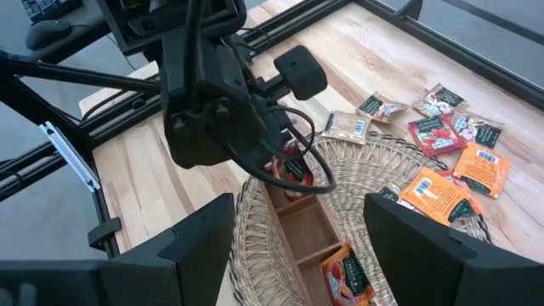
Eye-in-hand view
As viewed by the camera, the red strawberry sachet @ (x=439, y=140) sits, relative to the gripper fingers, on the right.
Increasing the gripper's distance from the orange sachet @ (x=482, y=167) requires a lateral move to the left.
